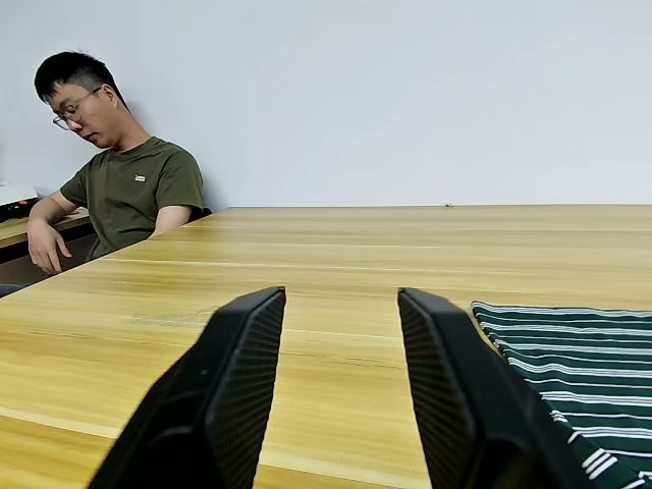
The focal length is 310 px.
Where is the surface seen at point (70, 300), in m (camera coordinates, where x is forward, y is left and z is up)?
(0.429, 0.362, -0.048)

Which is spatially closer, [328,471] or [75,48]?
[328,471]

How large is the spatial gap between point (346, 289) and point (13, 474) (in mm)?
352

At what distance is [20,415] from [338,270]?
15.03 inches

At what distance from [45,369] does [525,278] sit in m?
0.576

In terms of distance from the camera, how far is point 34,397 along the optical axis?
0.867ft

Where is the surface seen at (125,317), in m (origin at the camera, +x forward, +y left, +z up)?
(0.383, 0.254, -0.065)

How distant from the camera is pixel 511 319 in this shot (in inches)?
13.36

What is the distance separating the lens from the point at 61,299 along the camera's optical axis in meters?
0.433

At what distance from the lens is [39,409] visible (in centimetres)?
25.4

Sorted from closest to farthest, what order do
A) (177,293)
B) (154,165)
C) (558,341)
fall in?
(558,341) < (177,293) < (154,165)

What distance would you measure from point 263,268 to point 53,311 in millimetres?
279

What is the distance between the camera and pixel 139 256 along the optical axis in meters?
0.589

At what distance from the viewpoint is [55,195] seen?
3.089 feet

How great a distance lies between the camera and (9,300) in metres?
0.434

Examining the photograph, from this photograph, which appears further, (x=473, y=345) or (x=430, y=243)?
(x=430, y=243)

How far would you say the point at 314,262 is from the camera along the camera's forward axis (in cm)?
53.1

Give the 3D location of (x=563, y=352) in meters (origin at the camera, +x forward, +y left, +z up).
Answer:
(0.284, -0.214, -0.081)

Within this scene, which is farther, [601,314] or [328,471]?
[601,314]

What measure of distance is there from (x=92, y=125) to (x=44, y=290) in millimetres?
603

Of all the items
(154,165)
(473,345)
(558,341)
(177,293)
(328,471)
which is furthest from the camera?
(154,165)

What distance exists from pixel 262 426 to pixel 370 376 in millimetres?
222

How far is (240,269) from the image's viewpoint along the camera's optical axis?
1.685 ft
